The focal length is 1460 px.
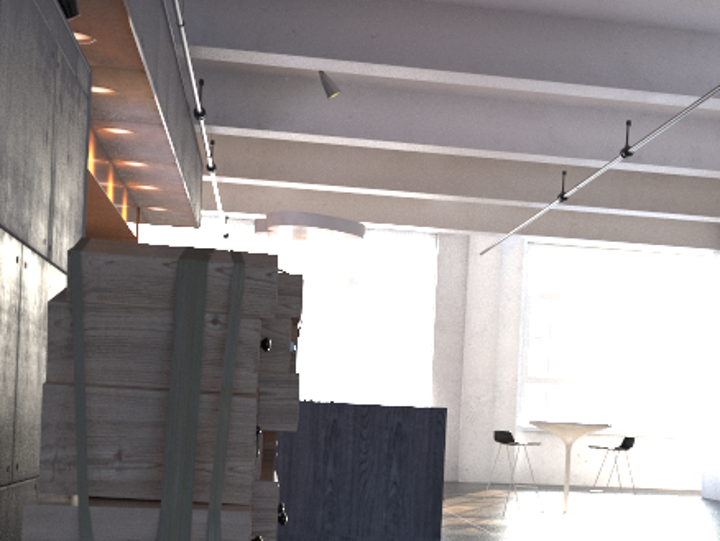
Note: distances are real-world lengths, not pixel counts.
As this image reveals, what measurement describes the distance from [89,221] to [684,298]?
1243cm

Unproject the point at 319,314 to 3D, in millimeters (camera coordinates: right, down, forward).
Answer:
(-591, 674, 22248)

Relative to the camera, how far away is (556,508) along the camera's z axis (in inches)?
612

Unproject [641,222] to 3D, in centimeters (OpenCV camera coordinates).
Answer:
(384, -68, 1989)

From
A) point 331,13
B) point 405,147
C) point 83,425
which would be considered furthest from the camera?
point 405,147

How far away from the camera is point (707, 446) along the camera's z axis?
65.1 feet

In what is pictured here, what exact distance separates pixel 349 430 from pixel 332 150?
867cm

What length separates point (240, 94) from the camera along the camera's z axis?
45.5 ft

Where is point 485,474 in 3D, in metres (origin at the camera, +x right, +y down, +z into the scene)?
(1.88, 3.08, 22.02)

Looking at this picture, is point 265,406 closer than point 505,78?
Yes

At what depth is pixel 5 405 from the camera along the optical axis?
422cm

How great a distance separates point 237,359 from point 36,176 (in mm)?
1471

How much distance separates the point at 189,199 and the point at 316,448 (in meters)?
5.19

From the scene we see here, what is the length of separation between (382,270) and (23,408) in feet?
58.6

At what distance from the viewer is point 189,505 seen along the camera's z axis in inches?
125

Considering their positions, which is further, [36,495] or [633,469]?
[633,469]

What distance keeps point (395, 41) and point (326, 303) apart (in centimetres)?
1145

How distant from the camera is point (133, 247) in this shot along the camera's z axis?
3.65m

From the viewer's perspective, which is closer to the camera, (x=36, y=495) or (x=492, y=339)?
(x=36, y=495)

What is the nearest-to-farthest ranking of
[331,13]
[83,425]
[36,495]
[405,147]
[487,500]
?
[83,425] < [36,495] < [331,13] < [405,147] < [487,500]

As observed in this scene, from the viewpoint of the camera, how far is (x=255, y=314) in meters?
3.46

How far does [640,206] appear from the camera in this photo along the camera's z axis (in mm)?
16970

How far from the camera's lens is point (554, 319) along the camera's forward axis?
22.7 meters
